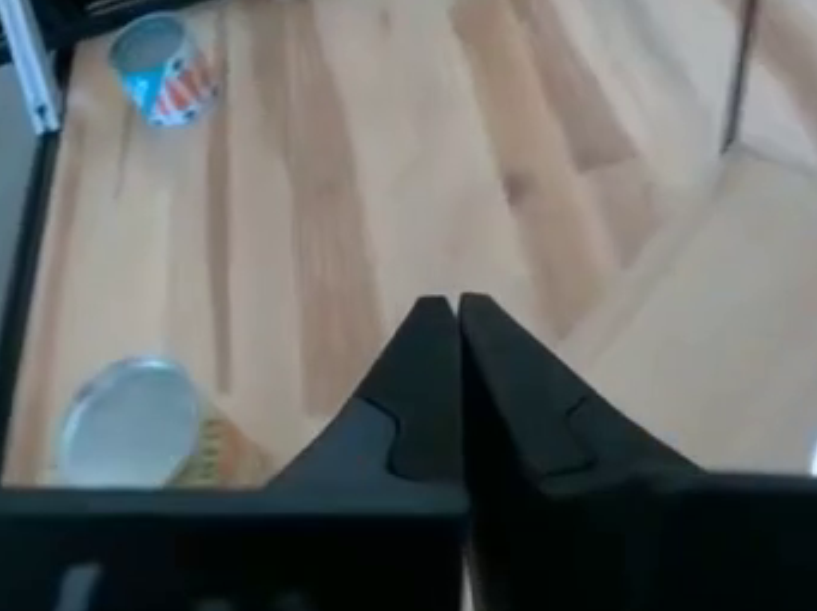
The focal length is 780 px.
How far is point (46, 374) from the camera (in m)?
0.481
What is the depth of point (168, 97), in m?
0.576
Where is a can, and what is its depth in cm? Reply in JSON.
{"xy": [156, 61], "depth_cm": 56.4}
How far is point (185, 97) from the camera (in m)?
0.583
